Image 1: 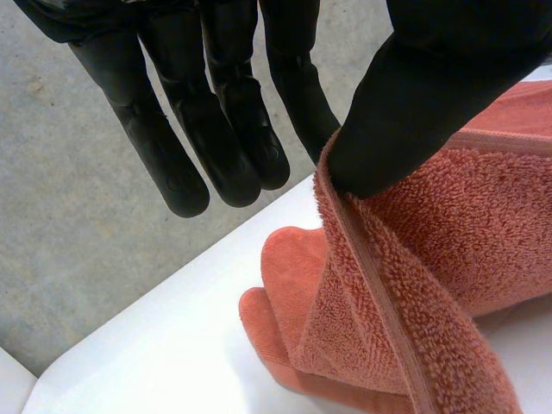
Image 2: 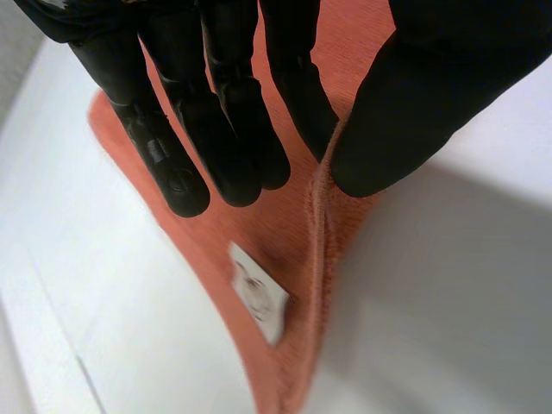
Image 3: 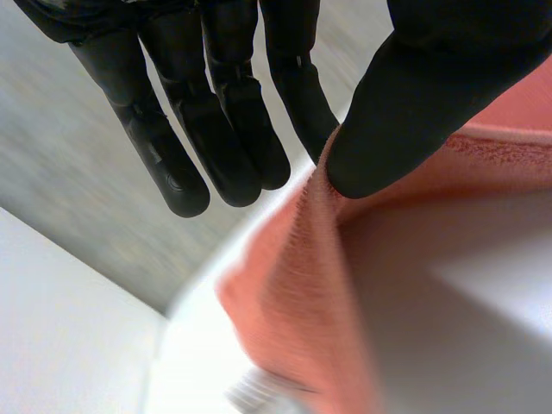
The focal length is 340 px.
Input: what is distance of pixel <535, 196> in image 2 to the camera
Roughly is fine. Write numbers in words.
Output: One hundred thirty-one millimetres
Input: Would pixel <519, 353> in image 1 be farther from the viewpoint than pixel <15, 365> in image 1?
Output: Nope
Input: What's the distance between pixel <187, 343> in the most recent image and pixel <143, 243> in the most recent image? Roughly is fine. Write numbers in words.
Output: Two hundred thirty-seven millimetres
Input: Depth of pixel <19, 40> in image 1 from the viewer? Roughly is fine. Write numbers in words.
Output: Five hundred forty-five millimetres
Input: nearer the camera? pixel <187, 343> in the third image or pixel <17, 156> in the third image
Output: Pixel <187, 343> in the third image
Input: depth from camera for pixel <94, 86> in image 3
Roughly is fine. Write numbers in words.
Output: Five hundred forty-four millimetres
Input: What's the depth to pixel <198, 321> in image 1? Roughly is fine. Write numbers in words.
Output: Four hundred sixty-two millimetres
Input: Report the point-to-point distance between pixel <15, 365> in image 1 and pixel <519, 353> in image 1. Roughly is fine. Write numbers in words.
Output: Seven hundred forty-five millimetres
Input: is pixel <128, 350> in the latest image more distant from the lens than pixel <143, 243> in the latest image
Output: Nope
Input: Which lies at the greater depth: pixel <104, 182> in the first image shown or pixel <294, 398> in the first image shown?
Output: Pixel <104, 182> in the first image shown
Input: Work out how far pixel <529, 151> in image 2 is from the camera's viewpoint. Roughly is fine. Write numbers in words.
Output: One hundred thirty-six millimetres
